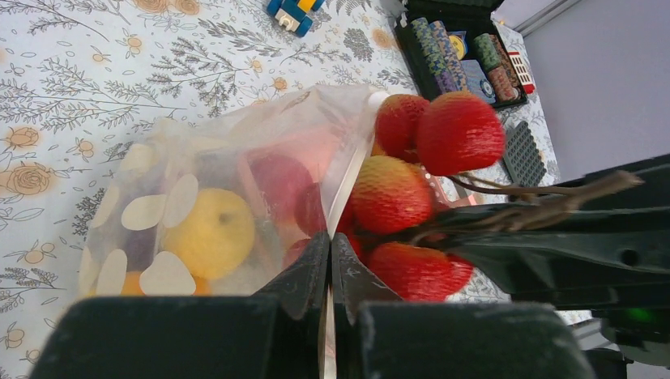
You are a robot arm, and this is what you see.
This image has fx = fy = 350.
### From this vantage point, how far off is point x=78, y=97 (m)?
0.335 meters.

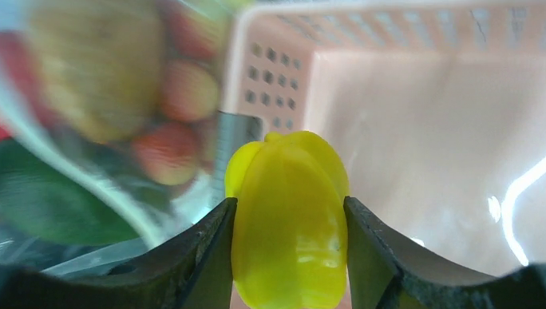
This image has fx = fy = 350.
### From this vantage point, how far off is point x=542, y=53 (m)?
0.190 meters.

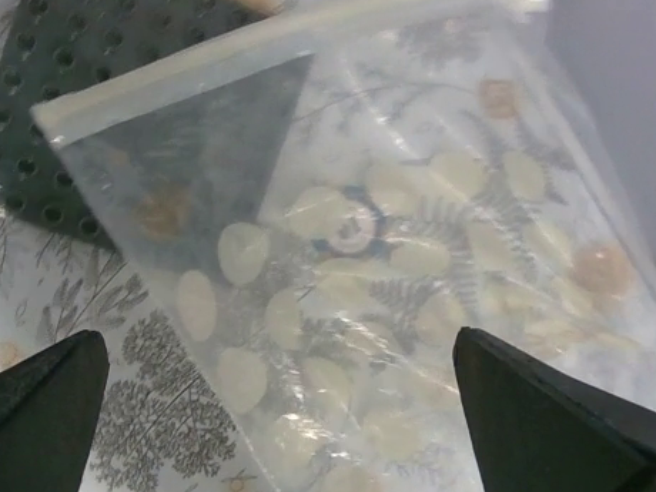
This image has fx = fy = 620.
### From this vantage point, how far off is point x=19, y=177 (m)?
0.253 meters.

